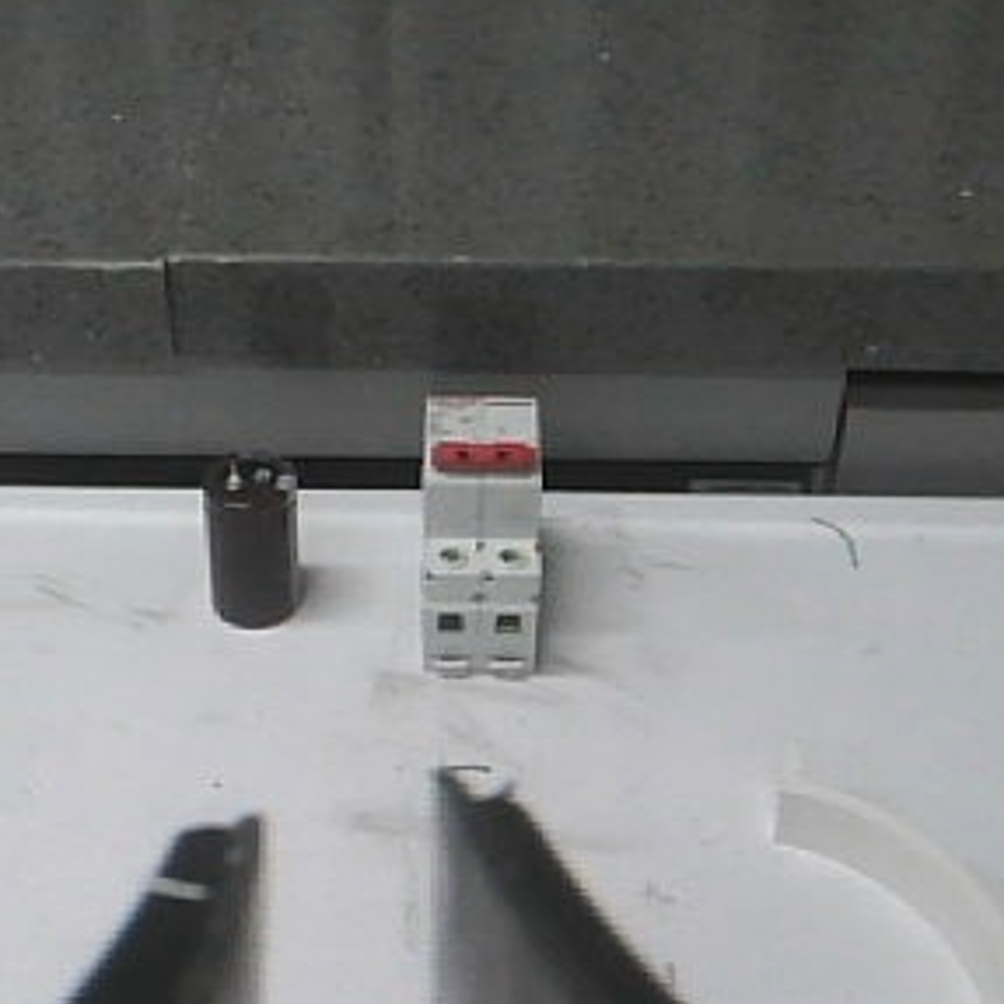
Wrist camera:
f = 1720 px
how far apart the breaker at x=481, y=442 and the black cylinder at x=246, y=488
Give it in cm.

7.5 centimetres

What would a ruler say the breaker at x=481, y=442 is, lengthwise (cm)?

8.4 centimetres

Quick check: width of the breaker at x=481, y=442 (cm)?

3.5 centimetres

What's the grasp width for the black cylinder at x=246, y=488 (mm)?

27 millimetres

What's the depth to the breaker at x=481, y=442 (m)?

0.510 metres

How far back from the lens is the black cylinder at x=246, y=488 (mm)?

531 millimetres

